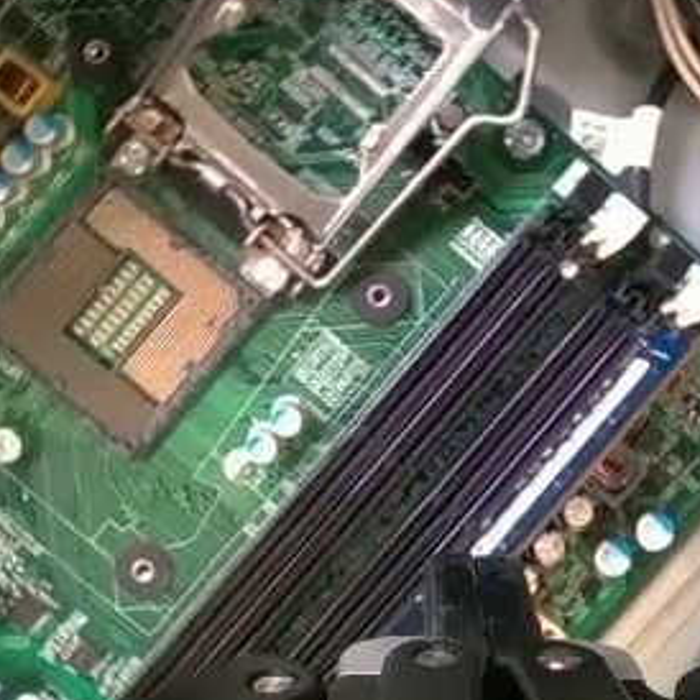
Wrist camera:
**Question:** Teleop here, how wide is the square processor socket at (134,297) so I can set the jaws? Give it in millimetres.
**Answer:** 41 millimetres.

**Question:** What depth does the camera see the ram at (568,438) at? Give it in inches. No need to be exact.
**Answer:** 8 inches.

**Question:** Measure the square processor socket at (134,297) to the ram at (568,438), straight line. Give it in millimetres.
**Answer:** 91 millimetres.

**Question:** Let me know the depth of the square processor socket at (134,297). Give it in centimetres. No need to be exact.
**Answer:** 20 centimetres.

